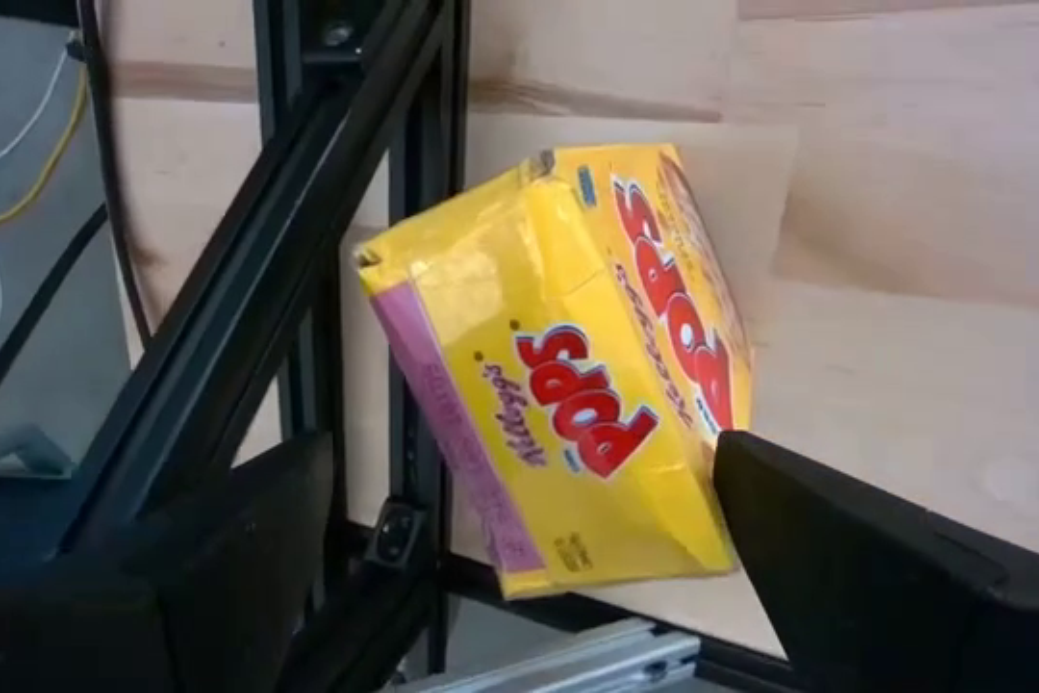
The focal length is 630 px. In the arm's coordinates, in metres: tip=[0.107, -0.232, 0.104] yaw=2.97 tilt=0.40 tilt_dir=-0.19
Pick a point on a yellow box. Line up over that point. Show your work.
Yellow box: at (576, 364)
Spot straight below the gripper: (536, 455)
Offset right in the image: about 0.006 m
Offset up in the image: about 0.017 m
Image right, in the arm's axes = (cos(yaw), sin(yaw)) = (cos(2.97), sin(2.97)) = (-0.985, 0.171)
Image up, in the arm's axes = (-sin(yaw), cos(yaw)) = (-0.171, -0.985)
Move = offset right * image right + offset up * image up = 0.006 * (-0.985, 0.171) + 0.017 * (-0.171, -0.985) = (-0.009, -0.016) m
Goal = tip + move = (0.107, -0.232) + (-0.009, -0.016) = (0.098, -0.248) m
Distance to move = sqrt((-0.009)^2 + (-0.016)^2) = 0.018 m
Already lined up (within 0.02 m)? 0.018 < 0.02, so yes
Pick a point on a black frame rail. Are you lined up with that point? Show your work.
Black frame rail: at (272, 291)
Spot straight below the gripper: (536, 455)
Offset right in the image: about -0.068 m
Offset up in the image: about 0.021 m
Image right, in the arm's axes = (cos(yaw), sin(yaw)) = (cos(2.97), sin(2.97)) = (-0.985, 0.171)
Image up, in the arm's axes = (-sin(yaw), cos(yaw)) = (-0.171, -0.985)
Move = offset right * image right + offset up * image up = -0.068 * (-0.985, 0.171) + 0.021 * (-0.171, -0.985) = (0.063, -0.032) m
Goal = tip + move = (0.107, -0.232) + (0.063, -0.032) = (0.170, -0.264) m
Distance to move = sqrt(0.063^2 + (-0.032)^2) = 0.071 m
Lined up (within 0.02 m)? 0.071 >= 0.02, so no
